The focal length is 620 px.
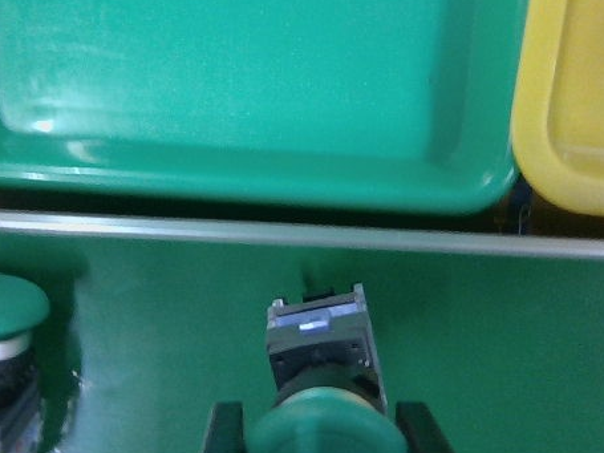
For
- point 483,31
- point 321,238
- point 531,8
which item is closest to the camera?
point 321,238

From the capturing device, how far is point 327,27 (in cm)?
26.8

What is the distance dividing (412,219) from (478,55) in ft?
0.250

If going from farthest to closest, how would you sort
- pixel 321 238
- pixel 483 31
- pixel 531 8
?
pixel 483 31
pixel 531 8
pixel 321 238

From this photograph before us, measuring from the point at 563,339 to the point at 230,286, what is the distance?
12.0cm

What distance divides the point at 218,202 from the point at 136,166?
3.8cm

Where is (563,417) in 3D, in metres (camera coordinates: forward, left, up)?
(0.230, -0.095, -0.070)

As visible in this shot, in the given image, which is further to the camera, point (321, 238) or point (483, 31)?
point (483, 31)

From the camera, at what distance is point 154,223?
8.77 inches

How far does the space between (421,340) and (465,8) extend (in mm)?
144

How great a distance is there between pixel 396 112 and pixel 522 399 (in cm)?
12.8

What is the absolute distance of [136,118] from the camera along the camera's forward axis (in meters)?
0.274

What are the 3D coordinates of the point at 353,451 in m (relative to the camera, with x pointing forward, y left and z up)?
(0.135, -0.011, -0.048)

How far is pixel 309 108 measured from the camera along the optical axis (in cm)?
27.4

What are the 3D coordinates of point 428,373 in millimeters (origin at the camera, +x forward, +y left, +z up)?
(227, -45, -53)

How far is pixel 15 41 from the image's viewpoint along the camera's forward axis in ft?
0.872

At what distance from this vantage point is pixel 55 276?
0.721 feet

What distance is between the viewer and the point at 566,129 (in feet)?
0.910

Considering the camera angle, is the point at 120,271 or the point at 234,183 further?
the point at 234,183

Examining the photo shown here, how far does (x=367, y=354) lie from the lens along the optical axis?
174 millimetres

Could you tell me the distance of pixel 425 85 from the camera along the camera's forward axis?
10.78 inches

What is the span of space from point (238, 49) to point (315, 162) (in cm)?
6.0

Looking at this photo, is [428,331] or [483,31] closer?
[428,331]
